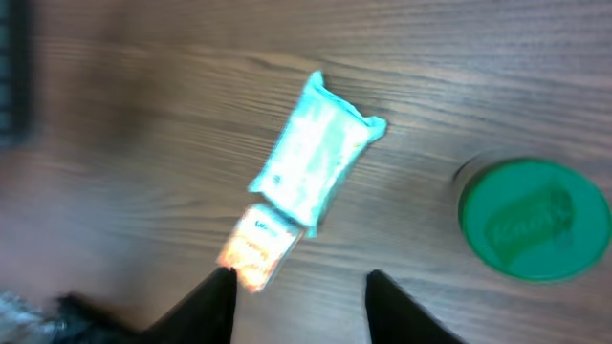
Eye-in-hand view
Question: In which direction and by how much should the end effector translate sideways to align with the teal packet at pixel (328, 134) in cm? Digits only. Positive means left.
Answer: -1.9

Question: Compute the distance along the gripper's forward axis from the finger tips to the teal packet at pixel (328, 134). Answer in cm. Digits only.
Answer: 17.4

